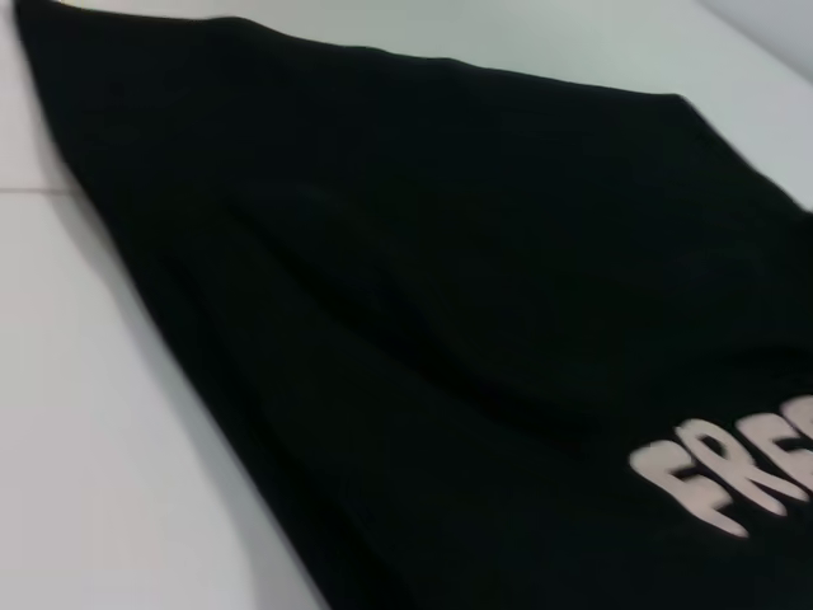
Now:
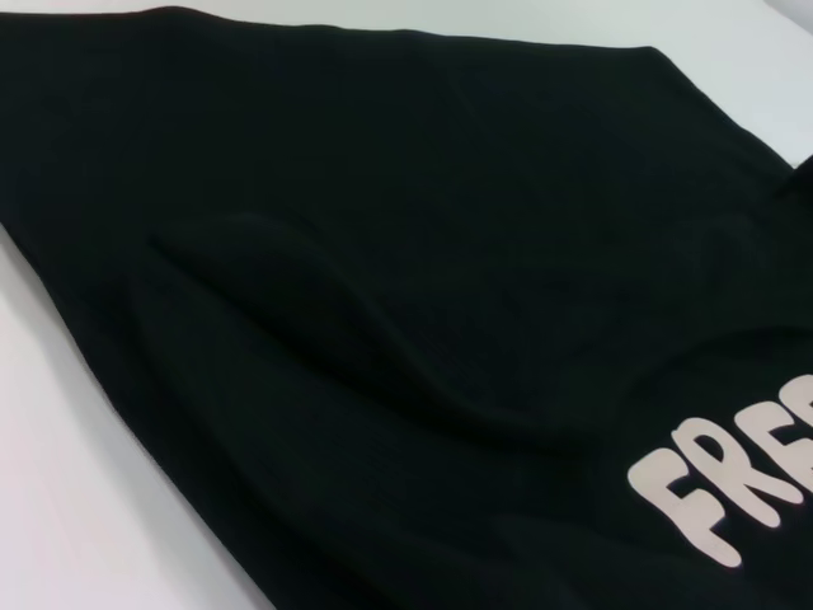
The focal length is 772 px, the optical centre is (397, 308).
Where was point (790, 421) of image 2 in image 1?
[793, 433]
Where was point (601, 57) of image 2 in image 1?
[629, 100]
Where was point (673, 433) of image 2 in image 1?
[676, 429]
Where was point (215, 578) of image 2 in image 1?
[247, 506]
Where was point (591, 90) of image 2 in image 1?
[618, 128]
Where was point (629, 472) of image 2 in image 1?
[631, 455]
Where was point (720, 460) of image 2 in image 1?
[724, 457]
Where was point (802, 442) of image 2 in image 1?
[803, 452]
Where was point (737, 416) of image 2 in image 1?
[739, 422]
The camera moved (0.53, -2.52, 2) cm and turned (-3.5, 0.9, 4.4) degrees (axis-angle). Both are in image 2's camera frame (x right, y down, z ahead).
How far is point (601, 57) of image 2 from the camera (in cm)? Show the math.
Same point in image 1: (629, 100)
Lens distortion: small
Without the rotation = (629, 100) rotated by (3.5, -0.9, -4.4) degrees = (602, 32)
Shift in y = 32 - 57 = -25 px
Pixels from centre = 32 - 308 = -276 px
Depth = (focal length × move down - pixels from centre × move ahead) / shift = (772 × (-2.52) - (-276) × 2) / (-25) = (-1945.44 - (-552)) / (-25) = -1393.44 / (-25) = 55.7 cm
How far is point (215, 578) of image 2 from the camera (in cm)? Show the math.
Same point in image 1: (247, 506)
Lens distortion: small
Without the rotation = (247, 506) rotated by (3.5, -0.9, -4.4) degrees = (250, 468)
Shift in y = 468 - 578 = -110 px
Pixels from centre = 468 - 308 = 160 px
Depth = (focal length × move down - pixels from centre × move ahead) / shift = (772 × (-2.52) - 160 × 2) / (-110) = (-1945.44 - 320) / (-110) = -2265.44 / (-110) = 20.6 cm
